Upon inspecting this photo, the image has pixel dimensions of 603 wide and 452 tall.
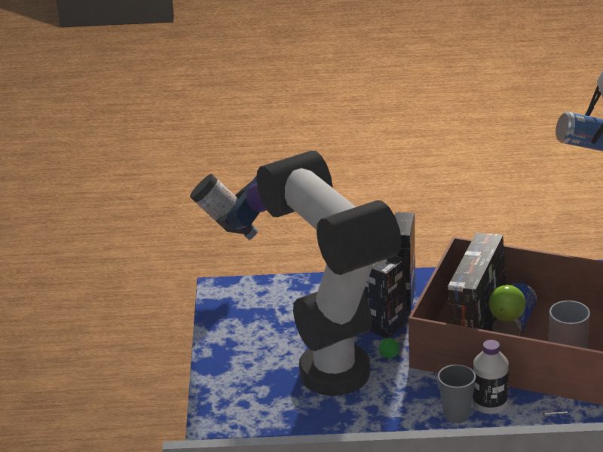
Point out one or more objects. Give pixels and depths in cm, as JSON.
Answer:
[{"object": "mug", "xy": [569, 324], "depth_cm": 315.1}, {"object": "ball", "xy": [389, 348], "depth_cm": 323.8}]

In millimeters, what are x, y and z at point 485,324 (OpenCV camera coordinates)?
(363, 194, 3257)

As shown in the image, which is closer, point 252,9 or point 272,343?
point 272,343

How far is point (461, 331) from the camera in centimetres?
314.1

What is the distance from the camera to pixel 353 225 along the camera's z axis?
2883 millimetres

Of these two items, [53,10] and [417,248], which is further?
[53,10]

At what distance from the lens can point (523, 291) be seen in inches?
130.79

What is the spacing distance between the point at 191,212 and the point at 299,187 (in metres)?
2.10

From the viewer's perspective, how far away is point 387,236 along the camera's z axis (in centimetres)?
290.1

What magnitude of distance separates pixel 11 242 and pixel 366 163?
1176 millimetres

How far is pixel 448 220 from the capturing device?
200.29 inches

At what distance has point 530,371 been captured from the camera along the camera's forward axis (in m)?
3.13

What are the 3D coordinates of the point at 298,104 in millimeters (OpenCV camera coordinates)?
(-9, -425, 5765)

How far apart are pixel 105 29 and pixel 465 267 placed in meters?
3.40

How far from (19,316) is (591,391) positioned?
84.36 inches

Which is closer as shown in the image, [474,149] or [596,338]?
[596,338]

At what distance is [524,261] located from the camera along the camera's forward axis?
11.038 ft

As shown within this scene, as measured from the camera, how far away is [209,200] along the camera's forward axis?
3441mm
